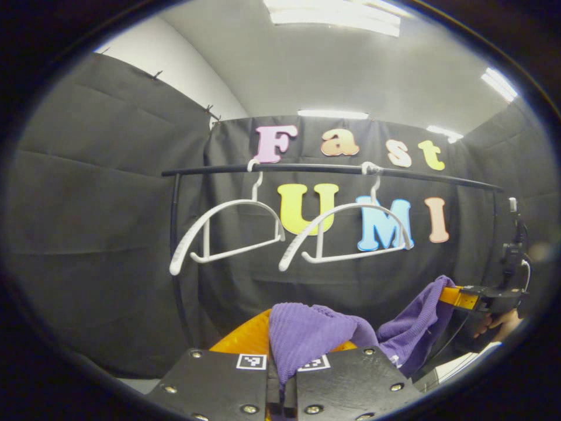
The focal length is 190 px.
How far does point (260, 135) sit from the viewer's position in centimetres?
113.9

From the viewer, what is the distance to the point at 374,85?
1.63m

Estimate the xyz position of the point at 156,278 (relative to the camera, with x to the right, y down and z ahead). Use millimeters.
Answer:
(-589, 365, 687)

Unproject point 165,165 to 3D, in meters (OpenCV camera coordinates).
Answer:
(-0.597, -0.271, 0.815)

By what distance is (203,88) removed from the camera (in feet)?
4.49

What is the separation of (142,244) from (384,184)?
1.28 m

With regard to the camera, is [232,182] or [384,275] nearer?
[384,275]

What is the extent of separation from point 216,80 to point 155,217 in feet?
6.51

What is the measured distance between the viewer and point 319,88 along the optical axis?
1979 millimetres

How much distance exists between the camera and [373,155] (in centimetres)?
98.7

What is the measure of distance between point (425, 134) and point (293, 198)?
1151 mm

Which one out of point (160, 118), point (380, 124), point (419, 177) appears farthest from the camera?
point (380, 124)

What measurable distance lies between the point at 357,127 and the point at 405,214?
0.70 m

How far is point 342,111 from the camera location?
2372mm

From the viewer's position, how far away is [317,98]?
221.7cm

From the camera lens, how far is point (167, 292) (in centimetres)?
72.5

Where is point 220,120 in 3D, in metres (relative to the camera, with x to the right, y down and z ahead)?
(-0.474, -0.807, 1.262)

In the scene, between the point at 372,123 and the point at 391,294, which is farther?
the point at 372,123

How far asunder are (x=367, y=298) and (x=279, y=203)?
2.462 ft

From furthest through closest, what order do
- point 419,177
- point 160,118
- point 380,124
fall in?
point 380,124 > point 160,118 > point 419,177

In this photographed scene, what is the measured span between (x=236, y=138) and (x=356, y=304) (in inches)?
52.98

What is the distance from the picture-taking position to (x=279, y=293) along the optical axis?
85.3 cm
